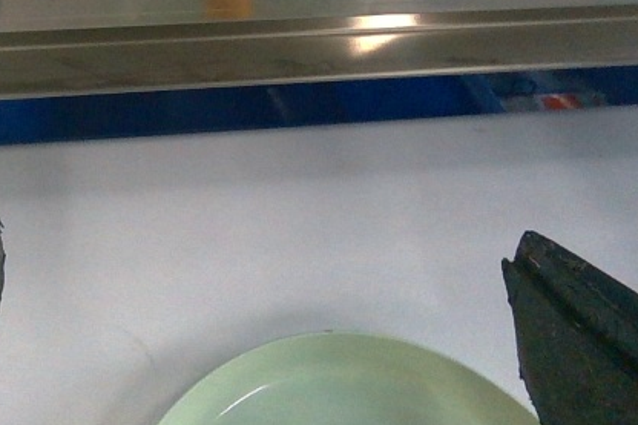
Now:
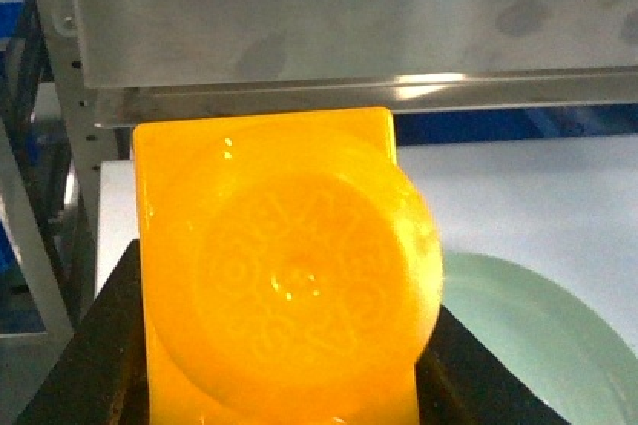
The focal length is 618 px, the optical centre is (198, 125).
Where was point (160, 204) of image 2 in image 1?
moved
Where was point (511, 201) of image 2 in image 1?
[424, 213]
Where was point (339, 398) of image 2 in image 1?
out of view
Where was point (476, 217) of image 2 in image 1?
[370, 239]
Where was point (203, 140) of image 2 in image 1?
moved
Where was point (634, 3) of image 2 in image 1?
out of view
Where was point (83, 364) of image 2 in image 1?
on the gripper
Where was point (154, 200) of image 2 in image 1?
moved
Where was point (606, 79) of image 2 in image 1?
[570, 27]
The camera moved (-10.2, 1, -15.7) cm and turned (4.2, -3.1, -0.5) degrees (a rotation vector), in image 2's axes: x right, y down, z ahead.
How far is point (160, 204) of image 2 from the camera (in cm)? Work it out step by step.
In image 1: it moved, so can't triangulate
Depth ≈ 7.0 cm
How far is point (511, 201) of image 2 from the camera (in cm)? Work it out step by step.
In image 1: (424, 213)
Lens distortion: small
With the camera's turn undone = (424, 213) rotated by (-4.2, 3.1, 0.5) degrees = (465, 264)
Disparity in y = 264 - 201 = 63 px
Pixels from centre = 264 - 125 = 139 px
Depth = (focal length × move down - pixels from centre × move ahead) / disparity = (618 × 1 - 139 × (-15.7)) / 63 = (618 - (-2182.3)) / 63 = 2800.3 / 63 = 44.4 cm
